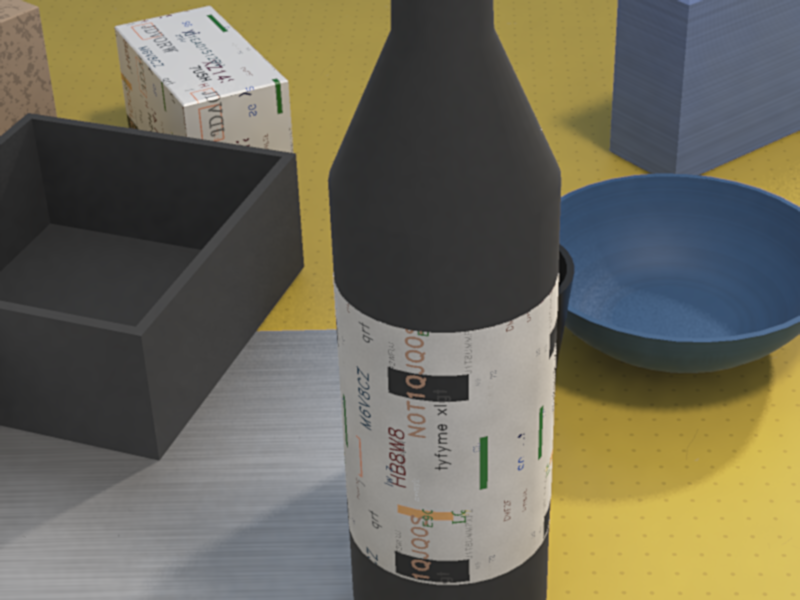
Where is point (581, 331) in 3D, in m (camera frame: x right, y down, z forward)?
(0.082, 0.014, 0.703)

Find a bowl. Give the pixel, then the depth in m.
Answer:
[682,270], 0.790 m

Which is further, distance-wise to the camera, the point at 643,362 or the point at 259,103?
the point at 259,103

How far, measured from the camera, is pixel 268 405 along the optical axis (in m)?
0.71

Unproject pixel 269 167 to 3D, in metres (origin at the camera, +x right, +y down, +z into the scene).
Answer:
(-0.065, -0.066, 0.775)

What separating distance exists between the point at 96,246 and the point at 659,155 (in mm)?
314

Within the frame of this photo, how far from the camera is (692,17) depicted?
816mm

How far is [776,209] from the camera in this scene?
30.41 inches

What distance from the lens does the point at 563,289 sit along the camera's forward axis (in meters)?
0.63

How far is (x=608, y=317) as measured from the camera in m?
0.76

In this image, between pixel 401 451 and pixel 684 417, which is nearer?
pixel 401 451

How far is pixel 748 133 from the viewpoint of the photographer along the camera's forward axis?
89.1 cm

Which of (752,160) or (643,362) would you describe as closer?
(643,362)

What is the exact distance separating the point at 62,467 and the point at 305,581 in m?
0.13

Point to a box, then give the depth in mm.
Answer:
(202, 82), 837 mm

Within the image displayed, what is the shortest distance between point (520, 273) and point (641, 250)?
31.4 cm

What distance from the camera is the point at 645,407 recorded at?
0.71 m

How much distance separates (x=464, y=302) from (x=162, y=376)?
220 mm

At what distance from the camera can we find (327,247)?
830mm
